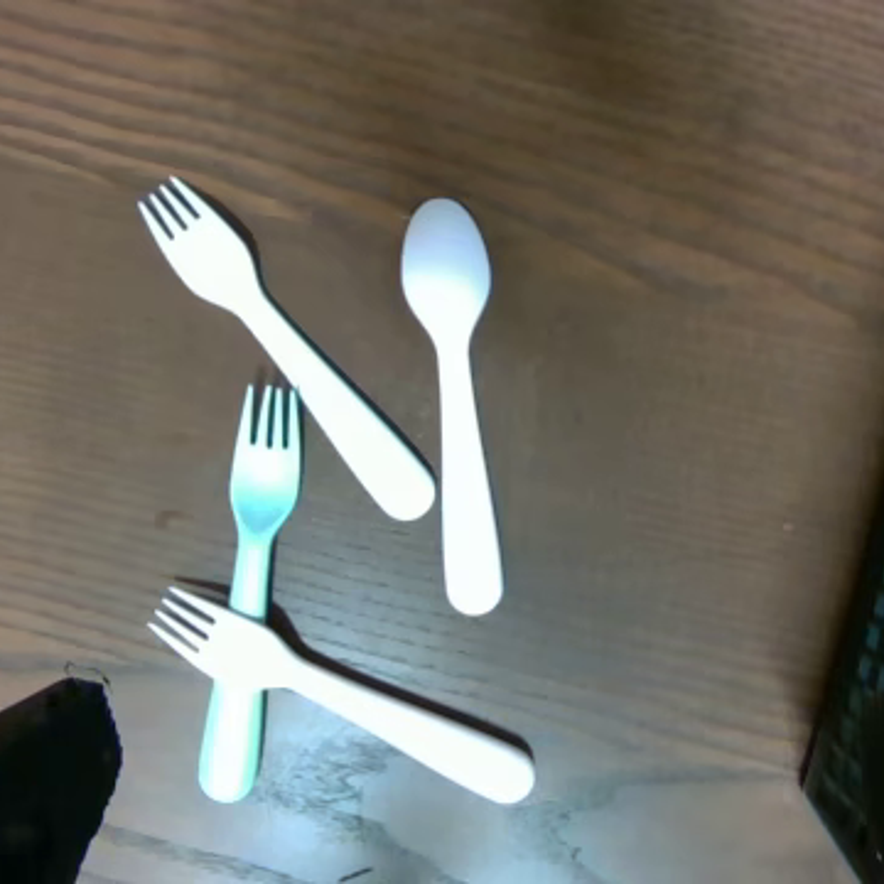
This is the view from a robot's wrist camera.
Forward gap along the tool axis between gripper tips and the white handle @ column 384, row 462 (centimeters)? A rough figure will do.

20 centimeters.

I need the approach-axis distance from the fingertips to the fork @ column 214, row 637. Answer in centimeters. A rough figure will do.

17 centimeters.

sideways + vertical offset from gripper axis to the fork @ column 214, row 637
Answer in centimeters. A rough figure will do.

10 centimeters to the left, 13 centimeters down.

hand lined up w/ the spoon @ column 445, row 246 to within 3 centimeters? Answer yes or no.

Yes.

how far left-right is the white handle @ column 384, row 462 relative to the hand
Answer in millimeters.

35 millimeters to the left.

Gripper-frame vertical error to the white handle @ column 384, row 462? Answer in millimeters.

70 millimeters down.

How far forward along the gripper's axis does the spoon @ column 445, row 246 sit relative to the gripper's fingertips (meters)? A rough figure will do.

0.24 meters.

